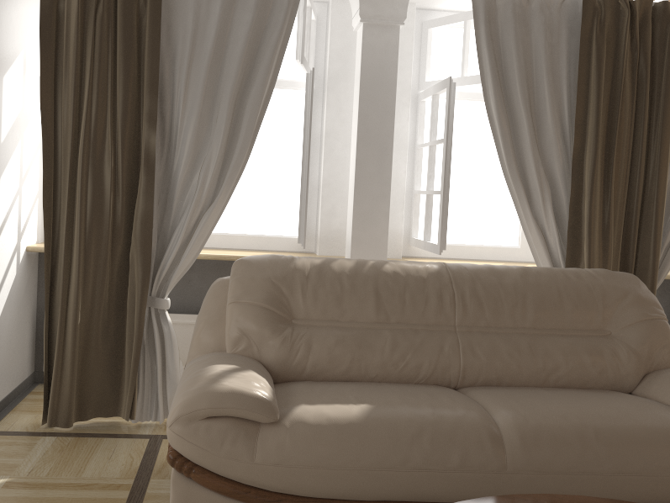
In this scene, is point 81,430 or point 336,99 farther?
point 336,99

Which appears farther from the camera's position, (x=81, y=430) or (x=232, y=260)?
(x=232, y=260)

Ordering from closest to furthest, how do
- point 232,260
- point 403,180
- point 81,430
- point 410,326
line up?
point 410,326 → point 81,430 → point 232,260 → point 403,180

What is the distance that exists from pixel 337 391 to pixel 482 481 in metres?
0.56

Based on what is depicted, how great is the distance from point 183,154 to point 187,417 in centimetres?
162

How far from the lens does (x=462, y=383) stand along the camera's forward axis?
2.92m

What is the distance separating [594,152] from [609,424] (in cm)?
159

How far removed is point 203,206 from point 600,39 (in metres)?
2.09

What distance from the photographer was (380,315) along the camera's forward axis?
292cm

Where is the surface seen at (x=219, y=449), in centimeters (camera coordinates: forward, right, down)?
(225, -35, 60)

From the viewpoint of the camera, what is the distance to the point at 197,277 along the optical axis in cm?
431

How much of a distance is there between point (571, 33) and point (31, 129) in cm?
284

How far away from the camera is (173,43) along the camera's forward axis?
3.49m

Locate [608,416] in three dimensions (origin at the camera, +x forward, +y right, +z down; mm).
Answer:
(2534, 905, 547)

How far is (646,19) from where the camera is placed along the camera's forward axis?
3.70 meters

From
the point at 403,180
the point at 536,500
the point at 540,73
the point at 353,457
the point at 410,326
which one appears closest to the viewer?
the point at 536,500

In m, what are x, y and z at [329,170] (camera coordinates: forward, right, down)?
(4.35, -0.03, -0.47)

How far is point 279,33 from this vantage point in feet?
11.6

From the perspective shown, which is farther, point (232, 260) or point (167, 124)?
point (232, 260)

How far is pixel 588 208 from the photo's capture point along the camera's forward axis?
3.65 meters

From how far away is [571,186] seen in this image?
371 cm

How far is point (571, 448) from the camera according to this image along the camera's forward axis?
241cm

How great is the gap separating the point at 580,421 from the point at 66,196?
2.39 metres
